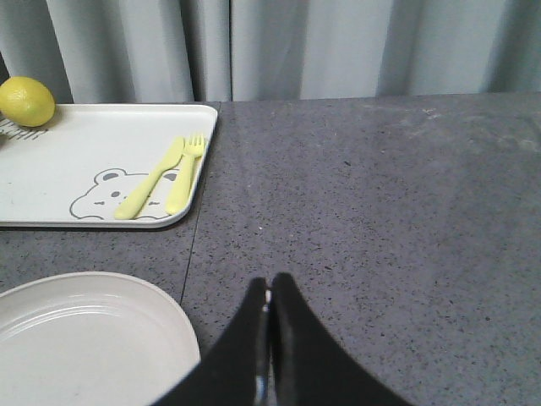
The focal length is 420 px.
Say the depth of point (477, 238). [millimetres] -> Looks like 392 millimeters.
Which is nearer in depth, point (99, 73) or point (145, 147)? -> Point (145, 147) is closer to the camera.
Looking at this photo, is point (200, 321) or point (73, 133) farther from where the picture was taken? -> That's point (73, 133).
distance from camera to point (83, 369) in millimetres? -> That's 293 millimeters.
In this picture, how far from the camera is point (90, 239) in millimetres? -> It's about 403 millimeters away.
